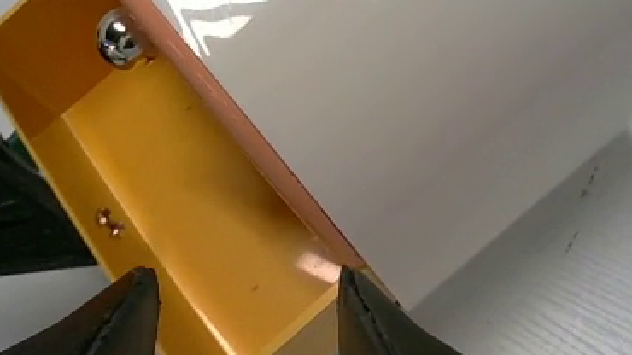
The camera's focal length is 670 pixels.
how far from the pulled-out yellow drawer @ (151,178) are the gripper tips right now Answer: 209 mm
